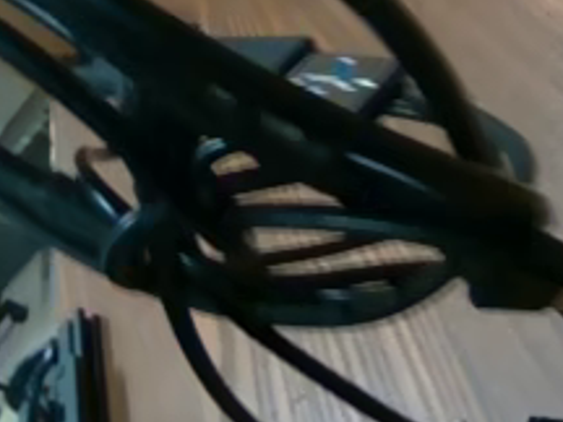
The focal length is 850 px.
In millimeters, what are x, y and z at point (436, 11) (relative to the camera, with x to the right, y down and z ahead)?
(84, -110, 468)

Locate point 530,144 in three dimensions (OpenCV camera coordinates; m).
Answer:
(0.107, -0.030, 0.377)

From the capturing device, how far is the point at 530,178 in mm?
365

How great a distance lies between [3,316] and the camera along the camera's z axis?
292.1 centimetres

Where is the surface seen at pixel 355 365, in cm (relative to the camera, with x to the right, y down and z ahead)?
(3.3, 7.1, 40.0)

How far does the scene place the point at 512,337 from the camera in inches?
13.47

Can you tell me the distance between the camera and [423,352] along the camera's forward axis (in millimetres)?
373

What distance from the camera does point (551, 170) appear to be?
0.364 metres

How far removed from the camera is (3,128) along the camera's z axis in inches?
99.52

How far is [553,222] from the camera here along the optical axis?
35.2 centimetres

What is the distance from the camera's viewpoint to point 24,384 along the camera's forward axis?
58.8 cm

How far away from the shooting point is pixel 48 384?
1.866 feet
